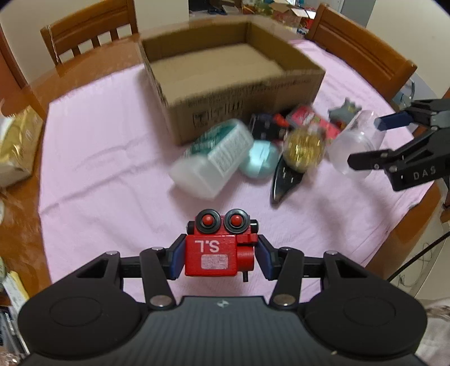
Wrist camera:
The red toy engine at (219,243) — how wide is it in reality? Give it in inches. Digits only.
1.8
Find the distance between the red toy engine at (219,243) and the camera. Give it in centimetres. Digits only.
13.4
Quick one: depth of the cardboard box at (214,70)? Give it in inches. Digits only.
13.4
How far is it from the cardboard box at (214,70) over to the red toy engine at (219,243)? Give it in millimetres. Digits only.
328
